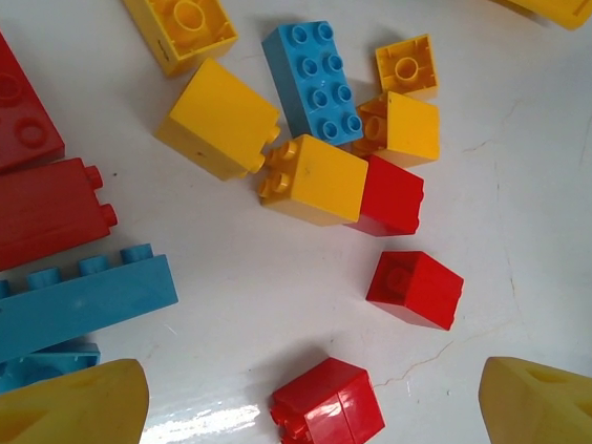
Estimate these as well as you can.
If I'm looking through this camera, how far away is pixel column 292, row 296 in inches? Number only. -> 8.4
What is the depth value of the big red block at pixel column 39, row 211 in inches? Number only. -> 5.9
what is distance between the flat blue brick at pixel column 311, row 80 and the long blue brick at pixel column 69, row 307
Give it in inches. Number only. -> 5.8
Estimate the true distance between the yellow brick at pixel column 314, row 176 and the small red brick at pixel column 324, row 415. Give it in inches. Number only. -> 4.2
What's the straight distance from pixel column 44, row 79 over to the big red block at pixel column 39, row 211 in inches? Number only. -> 2.2
dist pixel column 429, row 274 to pixel column 317, row 164 in inches? Number only. -> 3.5
Which one's nearer, the yellow brick at pixel column 314, row 176 or the long blue brick at pixel column 69, row 307? -> long blue brick
